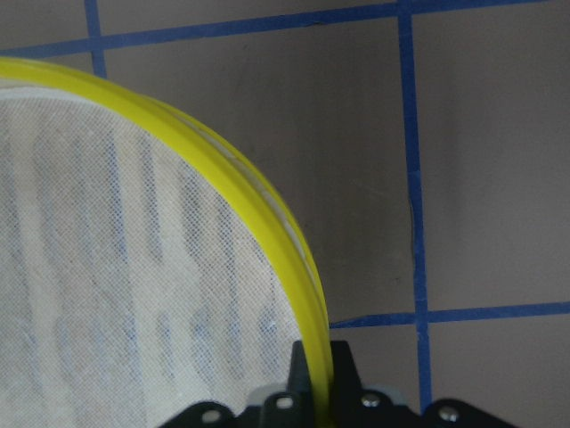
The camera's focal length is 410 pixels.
- How far off is point <77, 213> from whoever took this picture?
a) 0.334 meters b) 0.156 meters c) 0.716 meters
- b)
- How far would I have to move to get from point <32, 304> to point <77, 213> in a straight line?
a) 0.133 meters b) 0.075 meters c) 0.043 meters d) 0.235 meters
- c)
- Work out how far point <68, 396> is from the camera's viewpoint.
a) 0.112 meters b) 0.075 meters c) 0.168 meters
- c)
- In this photo, does point <9, 69> lie less than 0.2 meters from the point the shot was taken from?
a) No b) Yes
- b)
